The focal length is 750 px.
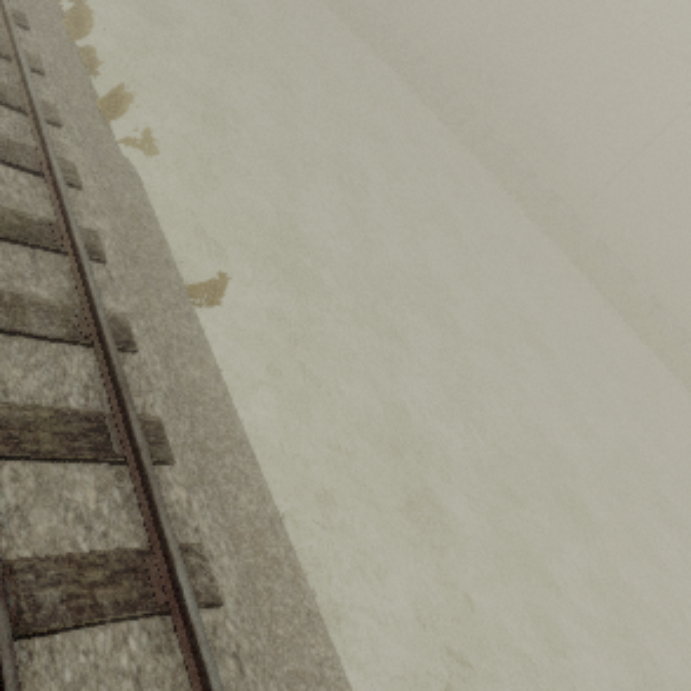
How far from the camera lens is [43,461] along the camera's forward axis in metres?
6.76

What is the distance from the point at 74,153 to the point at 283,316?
5.08 metres

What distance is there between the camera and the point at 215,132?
18055mm

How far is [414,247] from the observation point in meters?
22.1

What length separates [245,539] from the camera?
8.04 metres

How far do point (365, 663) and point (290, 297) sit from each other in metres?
6.99

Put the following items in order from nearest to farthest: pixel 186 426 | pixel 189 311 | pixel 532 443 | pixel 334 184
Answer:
pixel 186 426 → pixel 189 311 → pixel 532 443 → pixel 334 184

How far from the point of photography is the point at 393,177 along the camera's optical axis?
26.1 metres

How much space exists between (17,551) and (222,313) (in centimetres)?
699

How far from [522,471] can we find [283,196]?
828 centimetres

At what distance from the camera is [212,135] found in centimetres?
1784

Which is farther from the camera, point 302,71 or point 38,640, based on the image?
point 302,71

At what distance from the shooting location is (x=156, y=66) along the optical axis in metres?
18.5

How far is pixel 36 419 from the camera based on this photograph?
22.7 feet

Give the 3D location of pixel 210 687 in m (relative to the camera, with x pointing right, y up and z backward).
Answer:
(-1.00, -2.44, -6.27)

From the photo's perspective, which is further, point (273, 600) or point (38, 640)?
point (273, 600)

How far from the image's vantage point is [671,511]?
2052 cm

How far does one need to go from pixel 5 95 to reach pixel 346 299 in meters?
8.37

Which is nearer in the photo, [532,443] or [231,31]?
[532,443]

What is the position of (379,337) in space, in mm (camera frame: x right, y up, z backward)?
(737, 290, -16321)

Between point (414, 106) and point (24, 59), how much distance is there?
3026 cm

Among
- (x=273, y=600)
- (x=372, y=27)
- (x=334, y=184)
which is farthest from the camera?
(x=372, y=27)
